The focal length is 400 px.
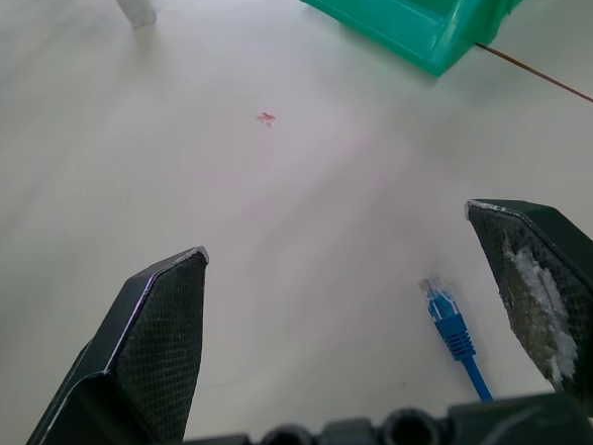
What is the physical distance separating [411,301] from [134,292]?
0.509ft

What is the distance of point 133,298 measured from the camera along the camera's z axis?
0.073 m

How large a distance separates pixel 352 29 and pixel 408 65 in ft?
0.170

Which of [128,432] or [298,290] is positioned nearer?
[128,432]

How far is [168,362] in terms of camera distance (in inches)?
2.98

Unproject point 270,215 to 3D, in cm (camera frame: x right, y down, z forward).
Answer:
(-1.5, -0.4, 22.8)

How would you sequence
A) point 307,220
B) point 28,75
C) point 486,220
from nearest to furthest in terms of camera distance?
point 486,220
point 307,220
point 28,75

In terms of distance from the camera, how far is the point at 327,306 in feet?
0.660

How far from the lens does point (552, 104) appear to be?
0.238m

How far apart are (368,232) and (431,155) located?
64mm

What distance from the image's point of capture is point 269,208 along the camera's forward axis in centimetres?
23.0

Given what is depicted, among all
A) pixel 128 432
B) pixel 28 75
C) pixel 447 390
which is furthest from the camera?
pixel 28 75

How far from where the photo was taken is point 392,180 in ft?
0.760

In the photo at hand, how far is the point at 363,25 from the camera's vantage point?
0.811ft

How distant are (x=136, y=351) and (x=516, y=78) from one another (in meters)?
0.271

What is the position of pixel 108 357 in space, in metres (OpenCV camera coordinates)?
(-0.029, 0.021, 0.062)

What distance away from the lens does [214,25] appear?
30.0cm

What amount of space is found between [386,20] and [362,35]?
0.153ft

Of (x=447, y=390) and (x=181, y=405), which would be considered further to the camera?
(x=447, y=390)

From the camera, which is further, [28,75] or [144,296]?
[28,75]

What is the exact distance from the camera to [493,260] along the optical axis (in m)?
0.090

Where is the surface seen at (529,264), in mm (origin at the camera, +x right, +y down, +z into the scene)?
(44, 8, 74)

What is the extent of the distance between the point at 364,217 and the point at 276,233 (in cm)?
5.0
